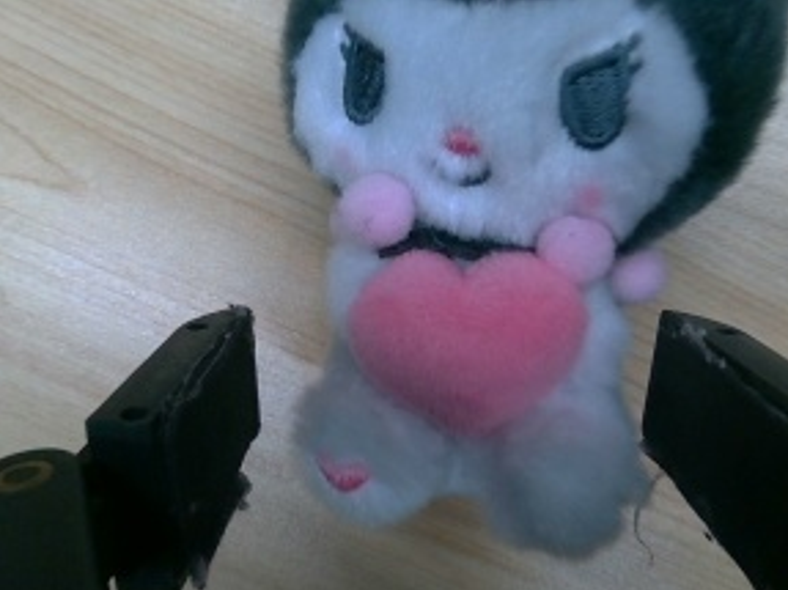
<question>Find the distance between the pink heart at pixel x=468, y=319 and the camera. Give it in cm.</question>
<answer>Somewhere near 7.5 cm.</answer>
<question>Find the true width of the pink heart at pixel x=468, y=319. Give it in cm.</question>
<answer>Roughly 2.7 cm.</answer>
